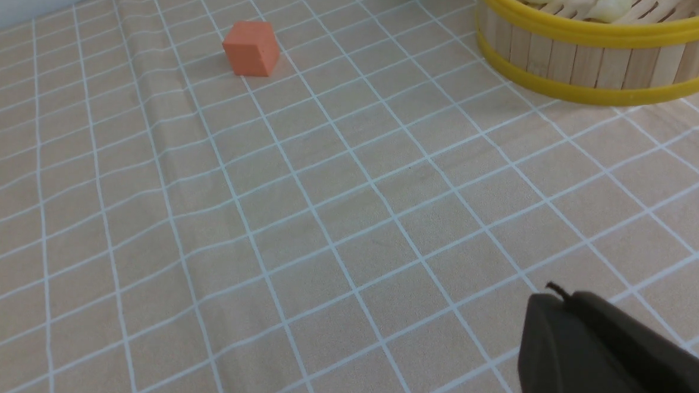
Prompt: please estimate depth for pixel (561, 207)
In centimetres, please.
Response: Estimated at 35.9 centimetres.

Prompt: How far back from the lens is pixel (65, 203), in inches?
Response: About 17.3 inches from the camera.

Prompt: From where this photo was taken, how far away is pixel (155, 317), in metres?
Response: Around 0.354 metres.

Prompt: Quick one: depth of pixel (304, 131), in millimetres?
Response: I'd estimate 449 millimetres.

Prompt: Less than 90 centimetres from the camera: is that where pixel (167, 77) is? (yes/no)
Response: Yes

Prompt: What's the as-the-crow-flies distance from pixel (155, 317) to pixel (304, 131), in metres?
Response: My estimate is 0.186 metres.

